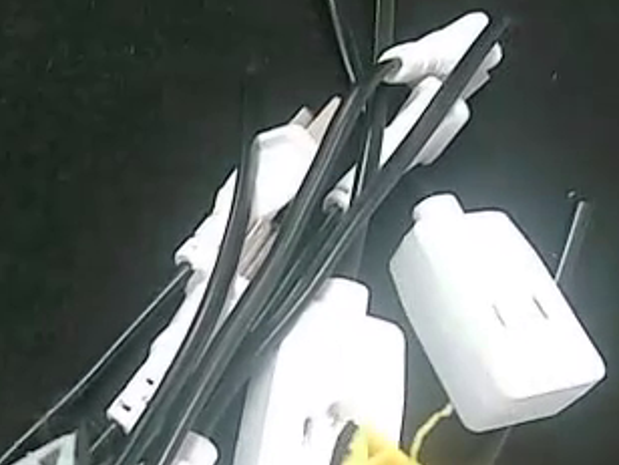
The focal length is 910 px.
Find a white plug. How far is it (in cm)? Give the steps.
Pixel: (513, 355)
Opposite edges: (421, 204), (547, 415)
Apparent size = √((547 - 421)² + (415 - 204)²) = 246 px
Physical size ≈ 5.5 cm
Depth = focal length × physical size / apparent size = 910 × 5.5 / 246 = 20.3 cm
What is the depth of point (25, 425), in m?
0.19
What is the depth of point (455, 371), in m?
0.20
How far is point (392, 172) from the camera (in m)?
0.20
